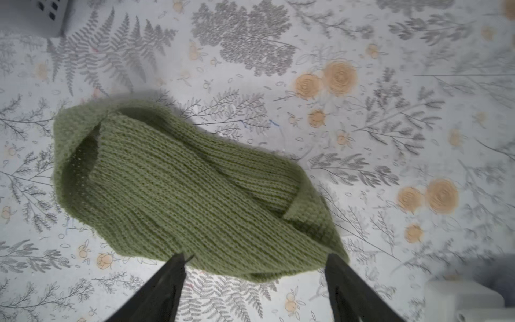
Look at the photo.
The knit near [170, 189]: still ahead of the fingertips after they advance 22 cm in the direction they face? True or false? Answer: False.
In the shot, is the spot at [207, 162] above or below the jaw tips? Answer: Above.
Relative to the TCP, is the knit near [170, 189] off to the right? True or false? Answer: False.
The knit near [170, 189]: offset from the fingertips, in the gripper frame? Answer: 9.2 cm to the left, 2.5 cm down, 9.8 cm forward.
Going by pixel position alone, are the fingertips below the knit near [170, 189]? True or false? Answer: True.
